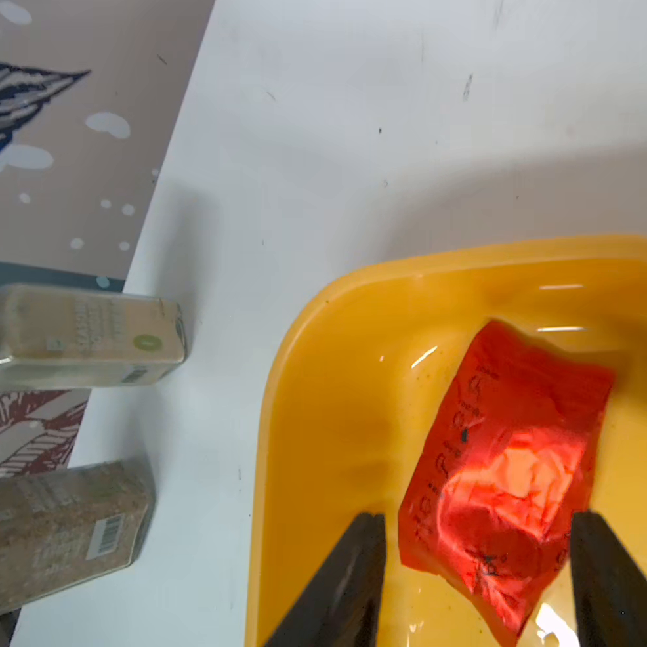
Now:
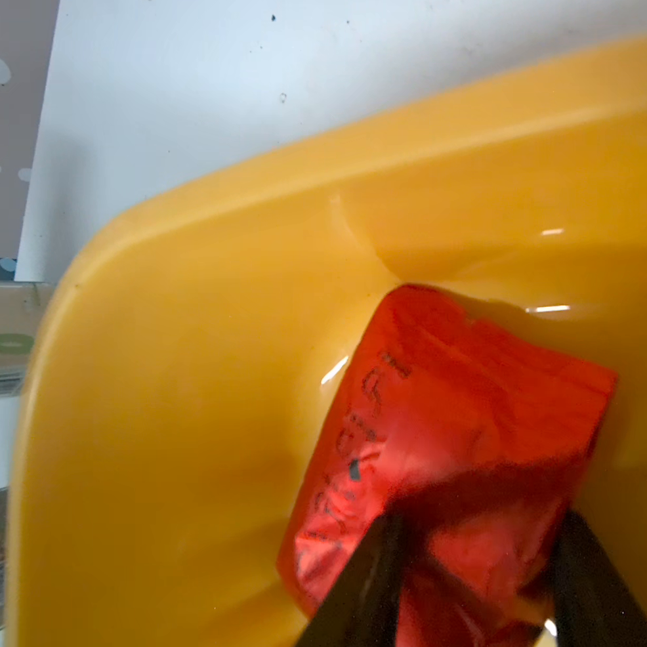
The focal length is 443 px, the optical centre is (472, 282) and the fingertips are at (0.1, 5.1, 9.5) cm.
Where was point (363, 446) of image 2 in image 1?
[471, 420]
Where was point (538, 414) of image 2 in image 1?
[573, 398]
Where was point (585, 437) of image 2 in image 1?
[600, 410]
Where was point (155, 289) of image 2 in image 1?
[360, 306]
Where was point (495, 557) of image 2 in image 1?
[551, 478]
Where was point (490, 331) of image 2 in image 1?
[540, 352]
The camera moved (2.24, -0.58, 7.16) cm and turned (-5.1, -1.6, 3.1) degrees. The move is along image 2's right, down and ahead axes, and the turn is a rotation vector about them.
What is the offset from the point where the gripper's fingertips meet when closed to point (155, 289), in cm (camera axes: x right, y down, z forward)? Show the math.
Same point in image 1: (360, 306)
Lens distortion: small
Without the rotation = (360, 306) rotated by (5.1, 1.6, -3.1) degrees = (374, 272)
Shift in x = 374 - 155 = 219 px
Pixels from centre = 374 - 472 = -98 px
Depth = (focal length * move right - pixels from centre * move ahead) / shift = (443 * 2.24 - (-98) * 7.16) / 219 = (992.32 - (-701.68)) / 219 = 1694 / 219 = 7.7 cm
Right of the camera = (x - centre x) * depth / focal length = (155 - 472) * 7.7 / 443 = -5.5 cm
Down from the camera = (y - centre y) * depth / focal length = (289 - 282) * 7.7 / 443 = 0.1 cm
From the fingertips = (right, down, depth) - fingertips = (-5.5, 0.1, 7.7) - (0.1, 5.1, 9.5) = (-5.6, -5.0, -1.8) cm
Between the fingers? no
